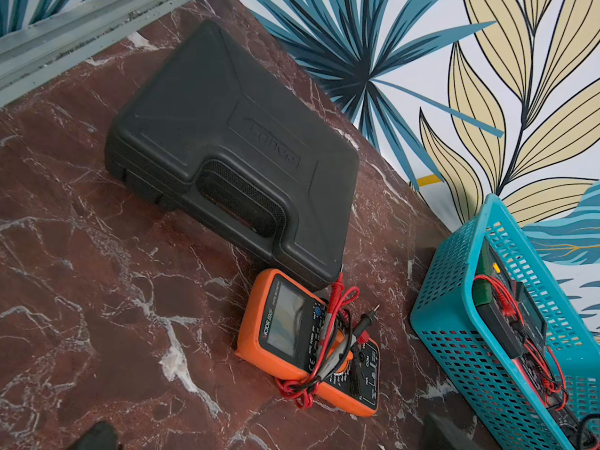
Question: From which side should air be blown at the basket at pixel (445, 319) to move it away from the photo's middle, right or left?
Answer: left

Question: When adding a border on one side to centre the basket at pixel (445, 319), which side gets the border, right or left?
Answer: right

